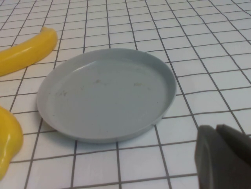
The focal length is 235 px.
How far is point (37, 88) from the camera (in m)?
0.355
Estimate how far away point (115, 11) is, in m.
0.542
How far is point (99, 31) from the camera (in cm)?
47.8
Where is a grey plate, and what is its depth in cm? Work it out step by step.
Location: (106, 94)
Edges: (37, 102), (176, 90)
Size in pixels = √((176 − 37)² + (102 − 90)²) = 140 px
Real size ≈ 18.2 cm
Distance = focal length × real size ÷ size in pixels = 235 × 18.2 ÷ 140 = 30.6 cm
